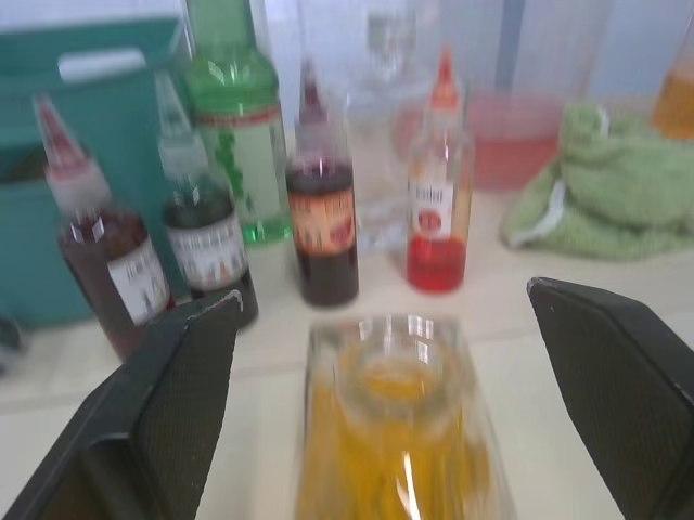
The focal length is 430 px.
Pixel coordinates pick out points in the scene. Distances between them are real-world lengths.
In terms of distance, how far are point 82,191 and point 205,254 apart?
0.207ft

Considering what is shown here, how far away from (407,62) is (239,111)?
4.41 inches

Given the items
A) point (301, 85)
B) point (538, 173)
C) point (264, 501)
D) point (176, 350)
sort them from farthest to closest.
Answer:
point (538, 173) → point (301, 85) → point (264, 501) → point (176, 350)

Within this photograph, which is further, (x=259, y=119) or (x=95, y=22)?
(x=95, y=22)

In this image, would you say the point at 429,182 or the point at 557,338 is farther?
the point at 429,182

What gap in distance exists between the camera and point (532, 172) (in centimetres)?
35.3

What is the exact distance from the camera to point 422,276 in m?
0.273

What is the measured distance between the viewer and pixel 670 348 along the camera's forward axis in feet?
0.208

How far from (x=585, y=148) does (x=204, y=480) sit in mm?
349

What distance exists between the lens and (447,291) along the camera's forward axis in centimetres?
27.8

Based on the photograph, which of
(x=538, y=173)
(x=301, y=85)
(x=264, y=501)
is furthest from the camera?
(x=538, y=173)

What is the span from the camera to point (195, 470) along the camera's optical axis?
7.0cm

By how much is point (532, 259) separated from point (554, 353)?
0.237 m

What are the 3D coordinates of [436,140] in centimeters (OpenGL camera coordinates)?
(4.9, 6.5, -23.5)

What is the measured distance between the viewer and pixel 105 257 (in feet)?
0.635

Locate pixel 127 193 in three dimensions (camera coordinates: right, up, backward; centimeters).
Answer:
(-11.2, 3.4, -21.8)

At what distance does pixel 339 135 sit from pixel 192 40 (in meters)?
0.125

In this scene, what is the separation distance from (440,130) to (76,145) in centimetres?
17.5

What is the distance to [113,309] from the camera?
0.678 feet

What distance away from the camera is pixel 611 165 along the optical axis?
314 mm

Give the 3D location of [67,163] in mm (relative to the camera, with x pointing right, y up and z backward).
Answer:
(-118, 40, -179)

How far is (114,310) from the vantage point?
0.207 metres

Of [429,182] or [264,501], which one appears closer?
[264,501]
